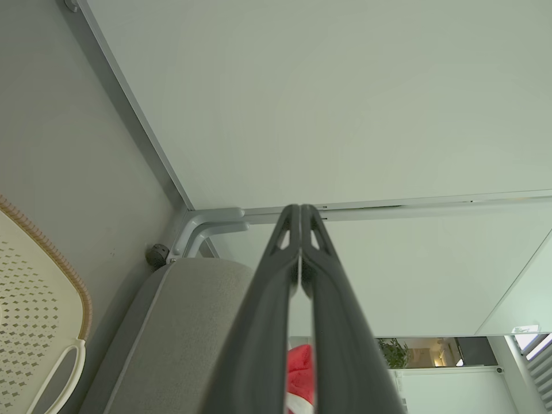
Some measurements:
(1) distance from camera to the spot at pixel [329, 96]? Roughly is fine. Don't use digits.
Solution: Sixty centimetres
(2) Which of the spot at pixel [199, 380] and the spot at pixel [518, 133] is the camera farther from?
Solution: The spot at pixel [518, 133]
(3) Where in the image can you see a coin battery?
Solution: Not in the image
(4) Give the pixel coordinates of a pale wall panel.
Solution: [359, 103]
